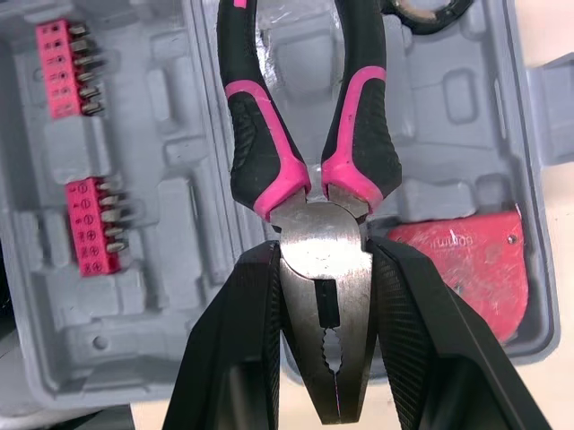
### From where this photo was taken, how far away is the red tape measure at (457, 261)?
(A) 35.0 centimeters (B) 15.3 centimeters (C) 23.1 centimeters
B

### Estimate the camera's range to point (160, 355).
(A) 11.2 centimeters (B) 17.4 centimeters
B

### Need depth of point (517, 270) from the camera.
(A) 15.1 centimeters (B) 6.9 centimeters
A

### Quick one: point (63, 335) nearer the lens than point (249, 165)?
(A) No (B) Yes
A

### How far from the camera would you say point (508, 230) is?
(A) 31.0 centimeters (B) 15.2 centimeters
B

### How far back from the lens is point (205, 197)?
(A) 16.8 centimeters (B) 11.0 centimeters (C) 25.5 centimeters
A

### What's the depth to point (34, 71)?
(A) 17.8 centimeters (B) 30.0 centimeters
A

